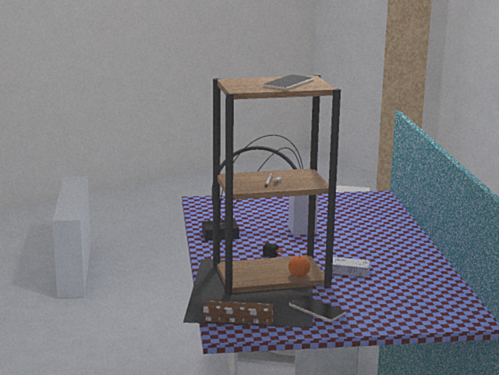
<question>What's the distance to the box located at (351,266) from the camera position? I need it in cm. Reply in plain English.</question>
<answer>Close to 261 cm.</answer>
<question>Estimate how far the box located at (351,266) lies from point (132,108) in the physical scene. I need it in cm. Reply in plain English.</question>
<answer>roughly 335 cm</answer>
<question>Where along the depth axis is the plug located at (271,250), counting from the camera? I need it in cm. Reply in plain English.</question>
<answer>Somewhere near 273 cm.</answer>
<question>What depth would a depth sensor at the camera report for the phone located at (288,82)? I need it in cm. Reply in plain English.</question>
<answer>Approximately 240 cm.</answer>
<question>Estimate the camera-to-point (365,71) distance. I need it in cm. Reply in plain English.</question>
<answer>Roughly 605 cm.</answer>
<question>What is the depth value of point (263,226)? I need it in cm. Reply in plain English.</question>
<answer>About 298 cm from the camera.</answer>
